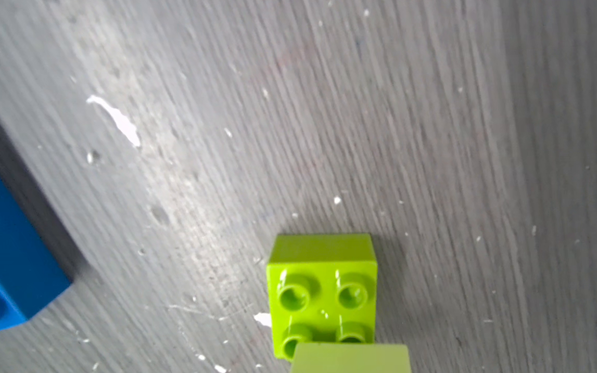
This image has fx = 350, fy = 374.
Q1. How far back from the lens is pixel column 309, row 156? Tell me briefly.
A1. Looks like 109 mm.

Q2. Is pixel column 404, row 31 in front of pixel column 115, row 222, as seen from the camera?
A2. Yes.

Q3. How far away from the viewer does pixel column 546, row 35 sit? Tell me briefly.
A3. 92 mm.

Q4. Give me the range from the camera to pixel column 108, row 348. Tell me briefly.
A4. 136 mm or so.

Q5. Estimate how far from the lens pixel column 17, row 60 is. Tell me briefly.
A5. It's 111 mm away.

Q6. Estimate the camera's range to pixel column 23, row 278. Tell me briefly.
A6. Somewhere near 116 mm.

